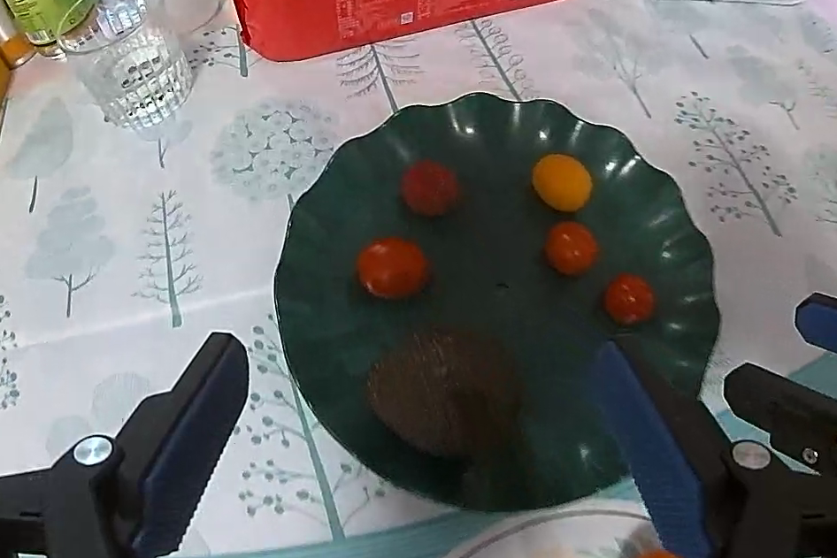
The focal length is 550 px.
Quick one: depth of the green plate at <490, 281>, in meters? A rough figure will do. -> about 0.30 m
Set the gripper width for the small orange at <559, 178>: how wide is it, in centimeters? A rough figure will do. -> about 4 cm
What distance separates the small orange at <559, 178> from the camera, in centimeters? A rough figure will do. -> about 31 cm
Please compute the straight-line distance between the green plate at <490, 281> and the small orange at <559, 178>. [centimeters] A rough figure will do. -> about 7 cm
